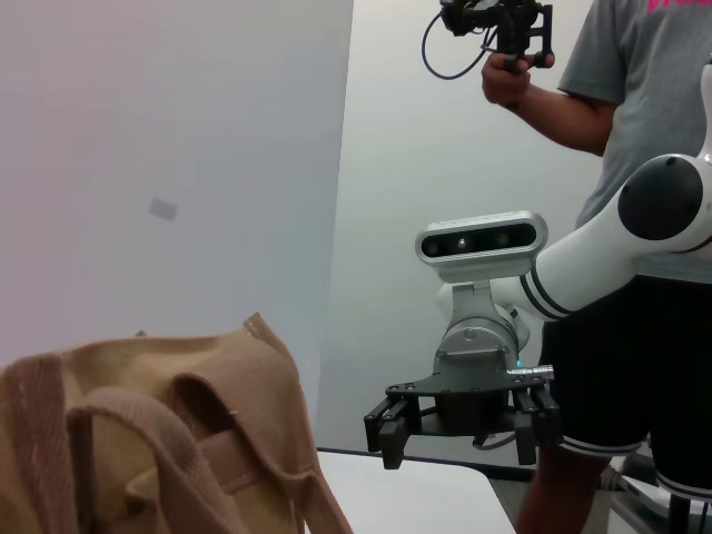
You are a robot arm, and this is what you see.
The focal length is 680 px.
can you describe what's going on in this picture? a white robot arm with a camera and a black gripper hangs over a white surface, with a tan bag with straps in the near left corner. behind the arm, someone in a grey shirt and black shorts is standing and holding up a black device with a cable. the background is a plain pale wall.
what depth is the point at (89, 189) at
(in centimeters) Return JSON. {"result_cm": 83.1}
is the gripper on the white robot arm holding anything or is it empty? it's empty
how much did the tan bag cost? can't tell from the photo
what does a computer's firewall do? it filters network traffic and blocks connections that aren't allowed.
Am I right that the point at (417, 510) is closer to the camera than the grey shirt located at (634, 100), or not? Return JSON. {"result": true}
